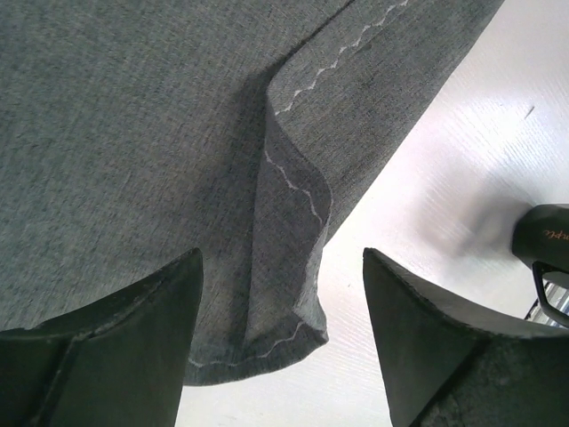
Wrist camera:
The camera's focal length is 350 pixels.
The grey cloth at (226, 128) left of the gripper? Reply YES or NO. YES.
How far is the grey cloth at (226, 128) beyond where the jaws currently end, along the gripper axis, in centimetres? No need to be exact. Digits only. 10
